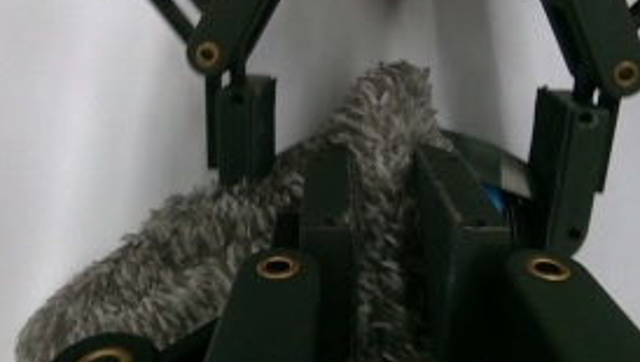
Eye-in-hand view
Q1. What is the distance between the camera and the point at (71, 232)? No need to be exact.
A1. Roughly 15 cm from the viewpoint.

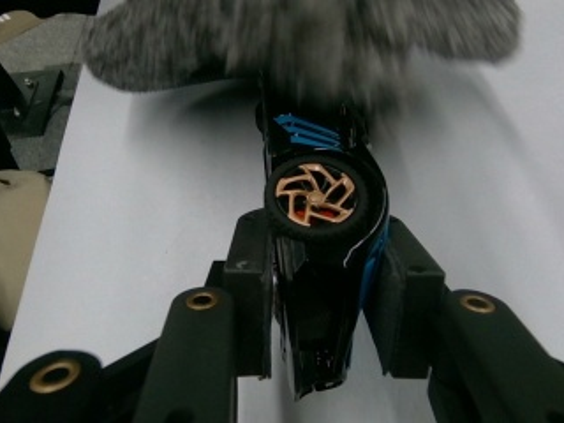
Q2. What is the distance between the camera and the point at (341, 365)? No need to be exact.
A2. Roughly 8 cm from the viewpoint.

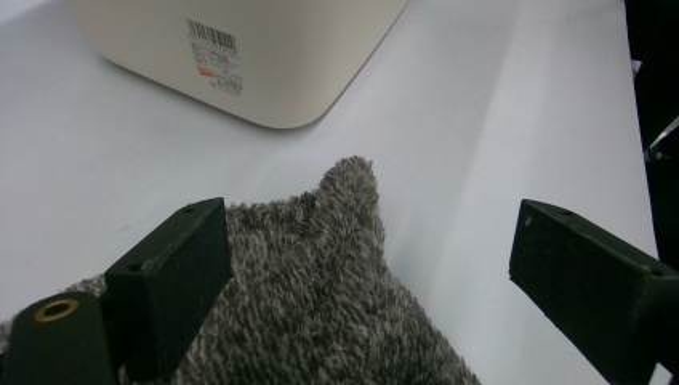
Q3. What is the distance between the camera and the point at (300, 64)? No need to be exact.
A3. Roughly 16 cm from the viewpoint.

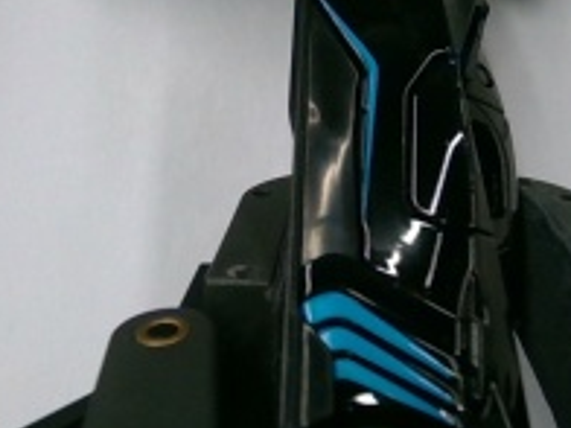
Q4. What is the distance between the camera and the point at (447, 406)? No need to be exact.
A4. Roughly 6 cm from the viewpoint.

